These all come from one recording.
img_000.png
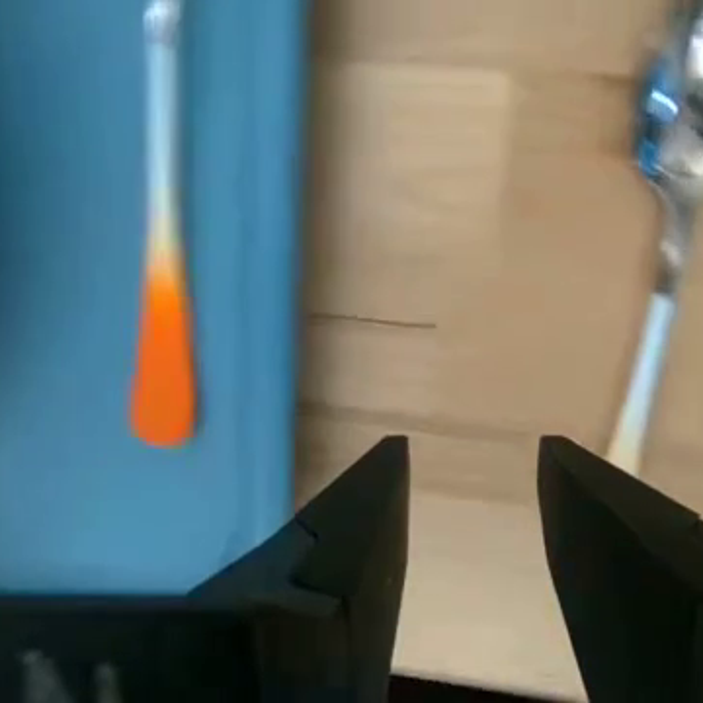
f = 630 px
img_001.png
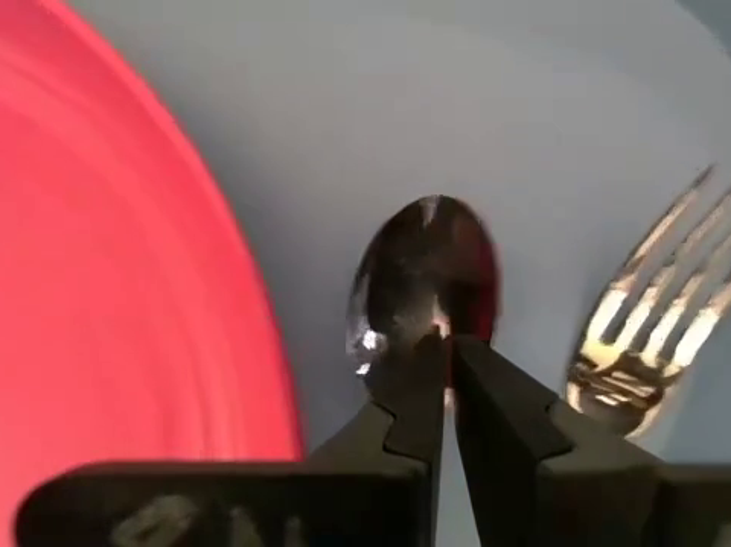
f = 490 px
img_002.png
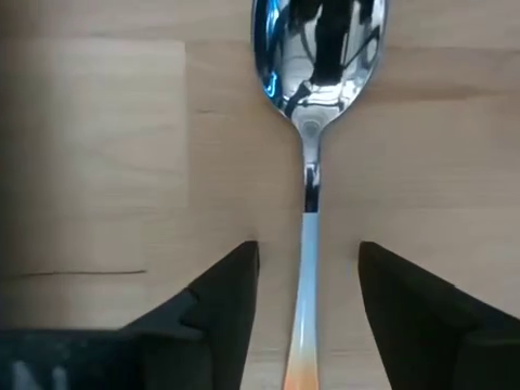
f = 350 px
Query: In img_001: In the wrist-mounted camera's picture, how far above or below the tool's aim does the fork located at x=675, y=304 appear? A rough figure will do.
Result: up: 0.01 m
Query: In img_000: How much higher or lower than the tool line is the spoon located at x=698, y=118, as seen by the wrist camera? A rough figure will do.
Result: up: 0.06 m
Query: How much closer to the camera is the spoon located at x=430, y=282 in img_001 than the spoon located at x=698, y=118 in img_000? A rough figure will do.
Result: 0.04 m
